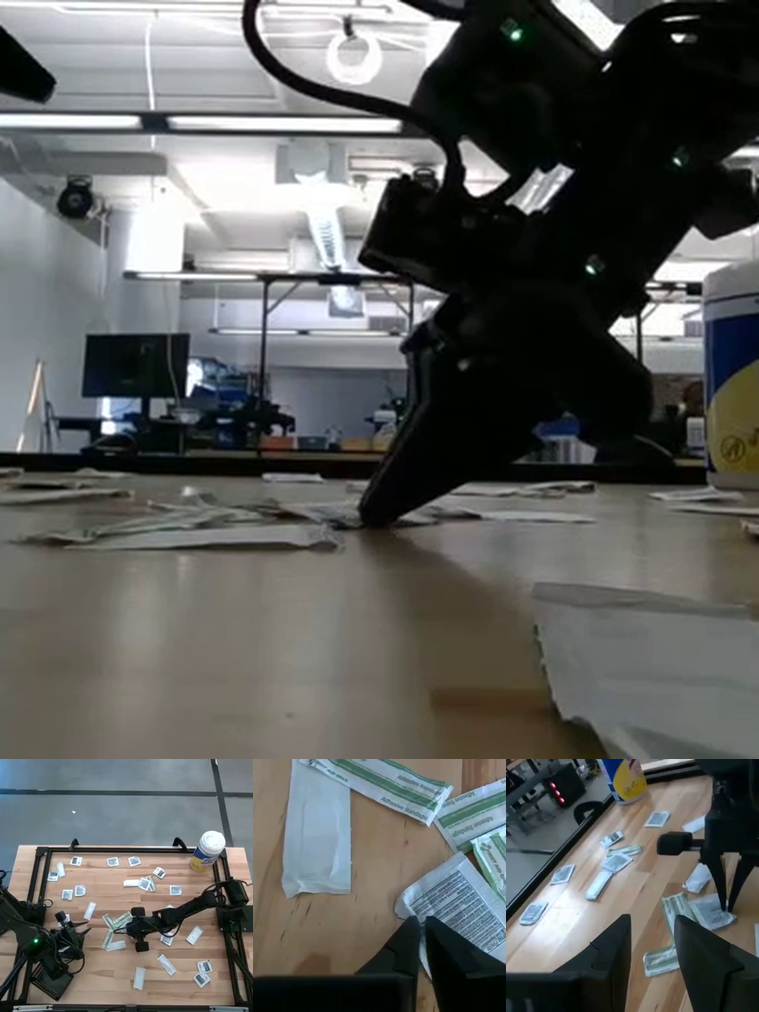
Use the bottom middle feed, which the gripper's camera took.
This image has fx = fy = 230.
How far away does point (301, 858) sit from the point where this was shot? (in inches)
Looks like 4.7in.
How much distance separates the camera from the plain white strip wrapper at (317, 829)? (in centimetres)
Estimated at 12.4cm.
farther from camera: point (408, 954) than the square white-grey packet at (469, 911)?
No
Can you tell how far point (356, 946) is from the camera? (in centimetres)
10.8cm, roughly.
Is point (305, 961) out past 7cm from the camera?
Yes
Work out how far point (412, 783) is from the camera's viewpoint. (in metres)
Depth: 0.134m.
